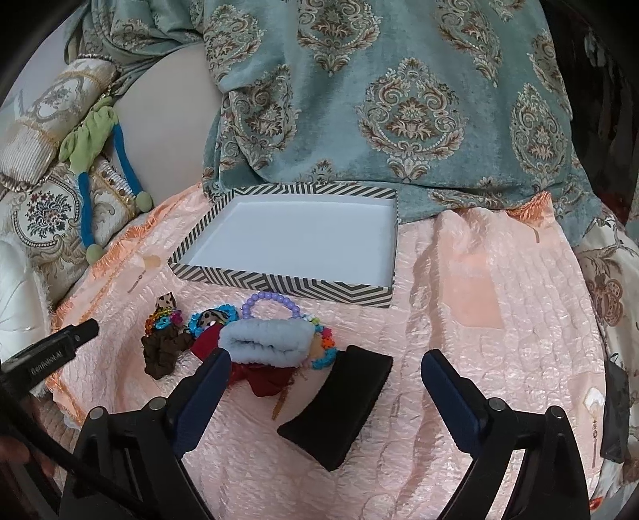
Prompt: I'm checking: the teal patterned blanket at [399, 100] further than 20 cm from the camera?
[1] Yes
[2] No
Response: 1

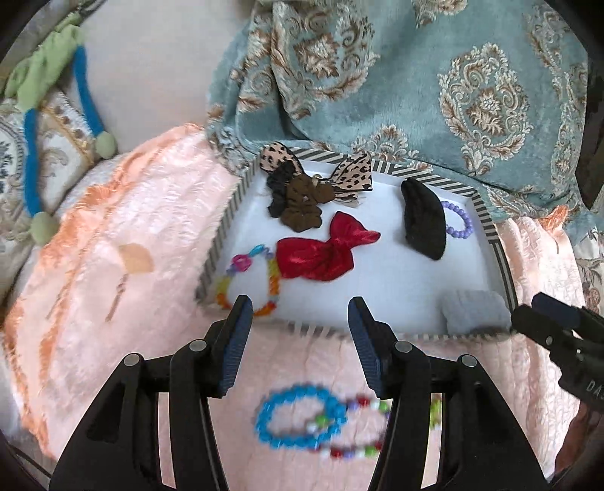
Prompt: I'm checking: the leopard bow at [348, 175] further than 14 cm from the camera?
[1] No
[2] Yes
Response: 2

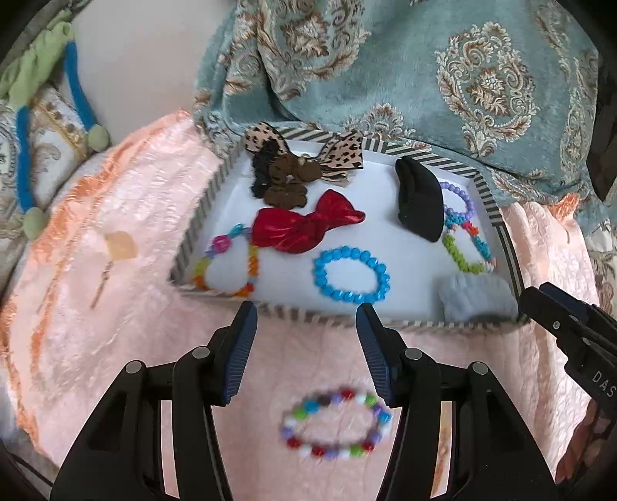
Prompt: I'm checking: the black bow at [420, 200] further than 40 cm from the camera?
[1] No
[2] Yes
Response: 1

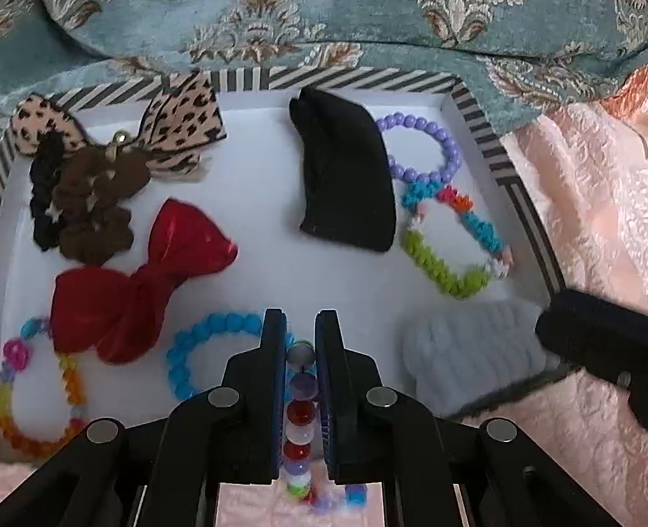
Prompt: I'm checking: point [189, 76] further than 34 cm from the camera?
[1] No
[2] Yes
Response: 1

